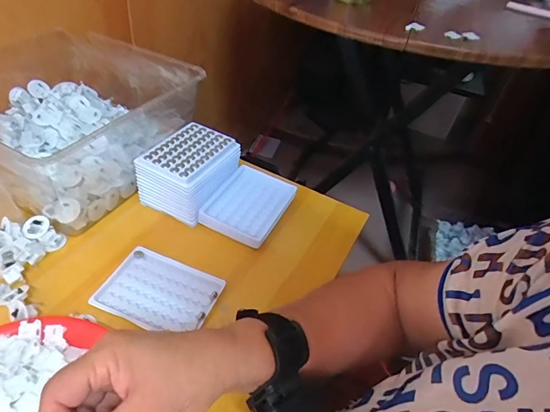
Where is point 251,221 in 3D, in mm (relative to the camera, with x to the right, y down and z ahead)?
(-33, 21, 526)

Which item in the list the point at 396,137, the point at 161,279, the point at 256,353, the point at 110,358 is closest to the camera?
the point at 110,358

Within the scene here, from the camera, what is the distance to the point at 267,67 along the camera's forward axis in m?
1.242

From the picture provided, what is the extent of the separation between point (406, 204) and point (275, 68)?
2.180 ft

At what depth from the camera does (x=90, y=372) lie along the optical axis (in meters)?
0.226

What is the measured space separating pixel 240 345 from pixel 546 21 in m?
0.732

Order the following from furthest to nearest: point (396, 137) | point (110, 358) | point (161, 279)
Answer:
1. point (396, 137)
2. point (161, 279)
3. point (110, 358)

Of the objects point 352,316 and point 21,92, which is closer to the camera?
point 352,316

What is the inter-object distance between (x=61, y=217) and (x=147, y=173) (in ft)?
0.396

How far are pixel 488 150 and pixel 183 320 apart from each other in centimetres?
145.6

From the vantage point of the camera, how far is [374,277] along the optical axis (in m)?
0.370

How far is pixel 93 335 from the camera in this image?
1.260 ft

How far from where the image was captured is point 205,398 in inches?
9.49

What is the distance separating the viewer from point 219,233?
529mm

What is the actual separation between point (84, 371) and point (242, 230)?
299 mm

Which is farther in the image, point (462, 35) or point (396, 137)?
point (396, 137)

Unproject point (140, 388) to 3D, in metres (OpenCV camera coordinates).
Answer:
(-0.082, 0.112, 0.229)

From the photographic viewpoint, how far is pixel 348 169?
94.7 centimetres

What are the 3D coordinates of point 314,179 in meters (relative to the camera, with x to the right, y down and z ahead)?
(0.133, -0.092, 1.315)

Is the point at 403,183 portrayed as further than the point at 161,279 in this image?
Yes

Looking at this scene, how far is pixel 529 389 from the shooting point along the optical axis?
0.207m

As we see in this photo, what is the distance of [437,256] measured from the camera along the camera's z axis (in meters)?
1.112

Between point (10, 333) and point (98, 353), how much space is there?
205 millimetres
